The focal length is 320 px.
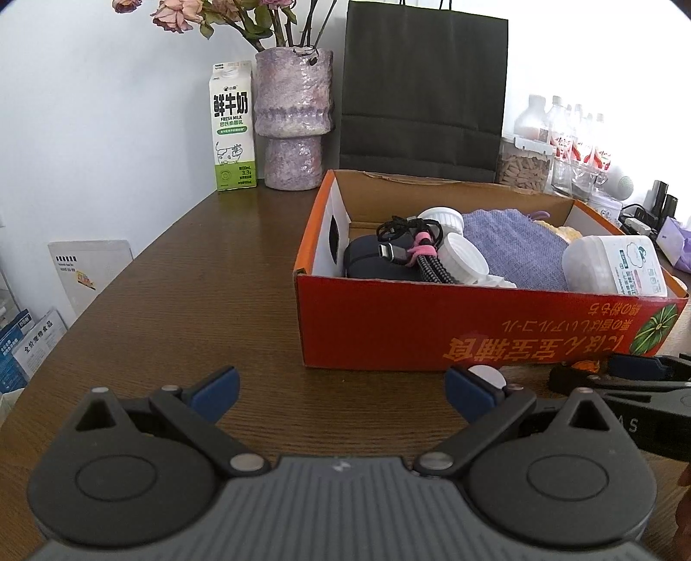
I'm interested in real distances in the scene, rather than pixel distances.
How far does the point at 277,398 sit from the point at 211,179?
0.58 metres

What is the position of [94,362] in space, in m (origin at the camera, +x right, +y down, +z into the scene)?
(-0.195, 0.058, 0.193)

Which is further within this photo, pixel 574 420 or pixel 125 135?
pixel 125 135

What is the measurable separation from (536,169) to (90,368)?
0.65 m

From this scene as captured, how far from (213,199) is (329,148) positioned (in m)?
0.21

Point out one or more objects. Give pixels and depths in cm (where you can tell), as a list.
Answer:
- black cable [415,250]
- purple vase [295,117]: 43.7 cm
- dark paper bag [423,86]: 41.1 cm
- white cap [486,376]
- milk carton [232,130]: 47.5 cm

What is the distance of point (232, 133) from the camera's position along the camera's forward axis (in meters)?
0.48

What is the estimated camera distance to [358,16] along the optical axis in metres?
0.36

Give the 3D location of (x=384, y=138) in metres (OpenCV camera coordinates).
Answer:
(0.064, -0.233, 0.459)

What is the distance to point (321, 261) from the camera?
20.3 centimetres

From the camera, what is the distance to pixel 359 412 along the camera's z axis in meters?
0.18

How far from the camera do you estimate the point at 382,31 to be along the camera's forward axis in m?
0.37

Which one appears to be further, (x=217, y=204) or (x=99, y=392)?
(x=217, y=204)

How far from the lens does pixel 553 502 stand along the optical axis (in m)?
0.04

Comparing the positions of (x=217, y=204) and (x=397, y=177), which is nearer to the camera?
(x=397, y=177)

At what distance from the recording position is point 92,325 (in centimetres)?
22.7

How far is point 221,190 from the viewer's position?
1.736 feet

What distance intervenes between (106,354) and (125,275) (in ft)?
0.42
